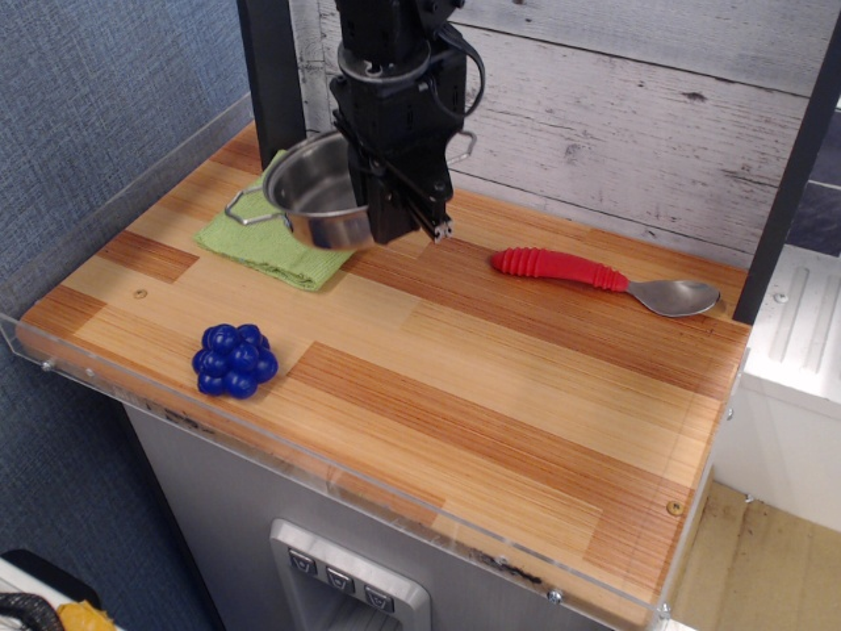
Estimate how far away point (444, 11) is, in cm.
33.2
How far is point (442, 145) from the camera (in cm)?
37.3
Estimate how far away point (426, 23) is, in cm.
32.1
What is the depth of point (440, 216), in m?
0.368
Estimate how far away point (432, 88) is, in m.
0.356
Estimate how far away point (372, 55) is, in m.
0.334
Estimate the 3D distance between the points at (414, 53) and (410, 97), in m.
0.020
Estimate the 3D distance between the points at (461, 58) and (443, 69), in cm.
1.0
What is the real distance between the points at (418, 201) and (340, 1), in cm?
9.6
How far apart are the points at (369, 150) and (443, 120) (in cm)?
3.7
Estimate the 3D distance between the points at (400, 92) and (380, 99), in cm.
1.0
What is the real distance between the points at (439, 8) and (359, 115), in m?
0.066
